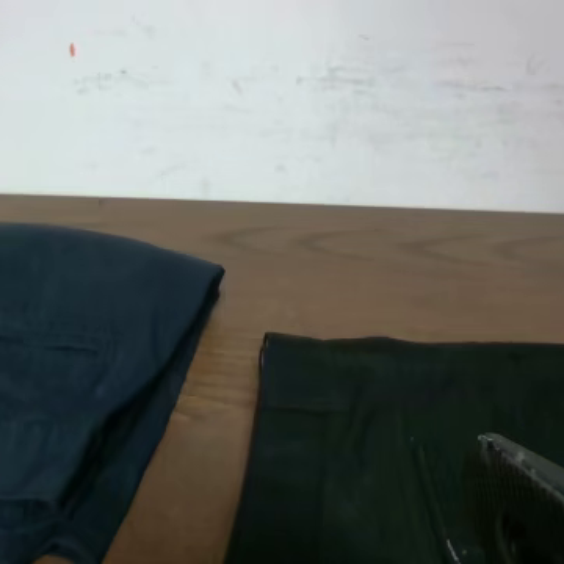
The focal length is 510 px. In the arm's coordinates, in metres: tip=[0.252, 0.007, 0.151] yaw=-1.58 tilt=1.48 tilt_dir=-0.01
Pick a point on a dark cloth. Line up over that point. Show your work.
Dark cloth: at (378, 406)
Spot straight below the gripper: below the image
Gap right in the image ~ 0.098 m
Gap up in the image ~ 0.168 m
Image right, in the arm's axes = (cos(yaw), sin(yaw)) = (cos(-1.58), sin(-1.58)) = (-0.009, -1.000)
Image up, in the arm's axes = (-sin(yaw), cos(yaw)) = (1.000, -0.009)
Move = gap right * image right + gap up * image up = 0.098 * (-0.009, -1.000) + 0.168 * (1.000, -0.009) = (0.167, -0.100) m
New position = tip + move = (0.252, 0.007) + (0.167, -0.100) = (0.419, -0.093) m
Distance to move = sqrt(0.167**2 + (-0.100)**2) = 0.195 m
Lined up before the move (within 0.02 m)? 0.195 >= 0.02, so no
